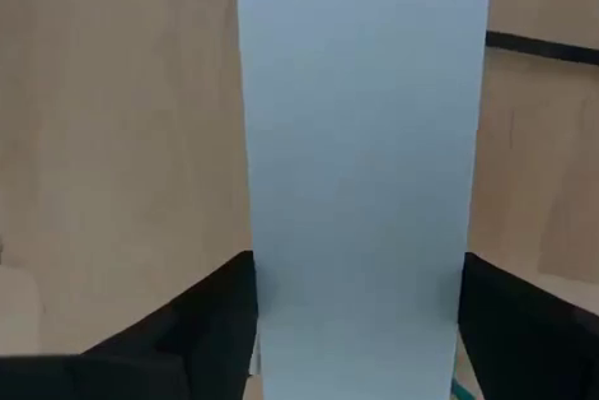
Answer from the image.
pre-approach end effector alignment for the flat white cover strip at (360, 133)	0.0 cm to the right, 3.5 cm up
